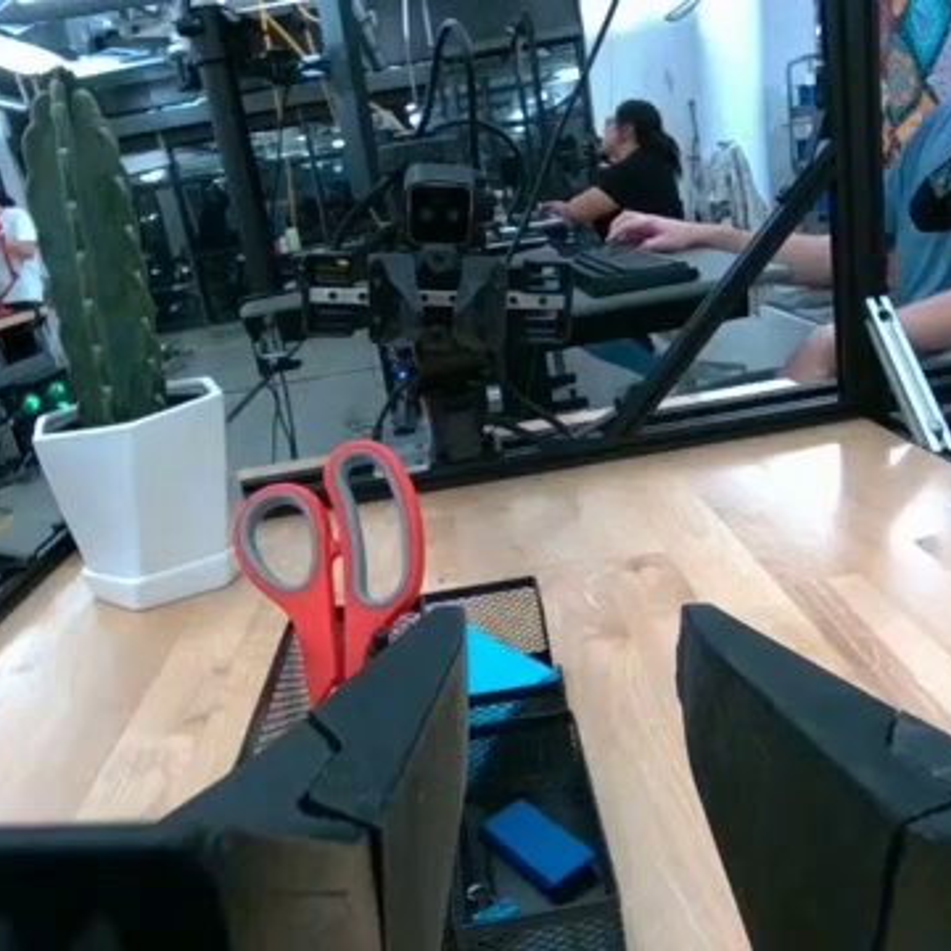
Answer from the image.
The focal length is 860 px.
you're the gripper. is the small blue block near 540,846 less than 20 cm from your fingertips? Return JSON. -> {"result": false}
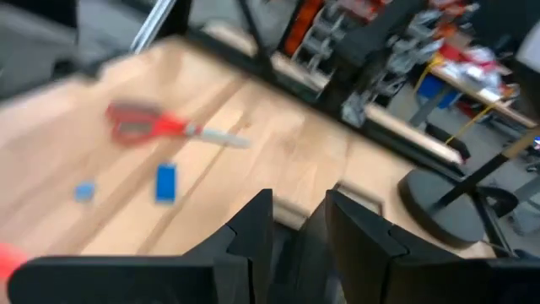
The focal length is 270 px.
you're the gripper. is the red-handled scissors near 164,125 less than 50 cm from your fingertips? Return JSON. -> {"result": true}
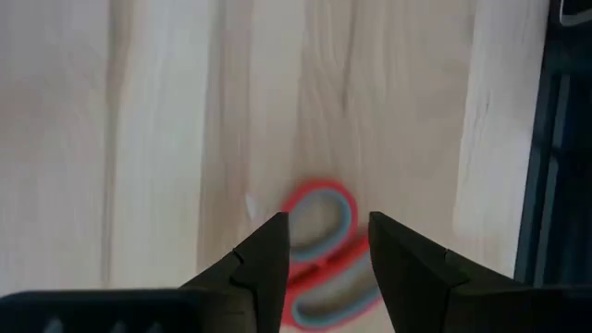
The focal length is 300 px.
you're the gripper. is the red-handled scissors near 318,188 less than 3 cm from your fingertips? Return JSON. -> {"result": false}
